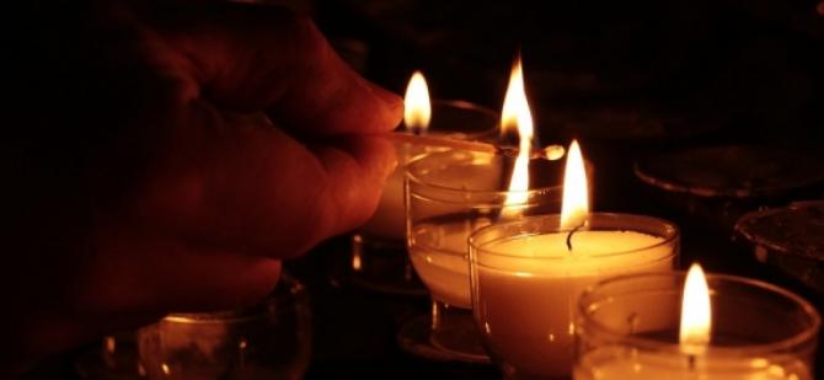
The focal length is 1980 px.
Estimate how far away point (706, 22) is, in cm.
77.8
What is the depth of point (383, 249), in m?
0.654
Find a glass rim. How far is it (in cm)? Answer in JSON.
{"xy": [530, 218], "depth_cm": 54.3}
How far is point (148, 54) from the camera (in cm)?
45.7
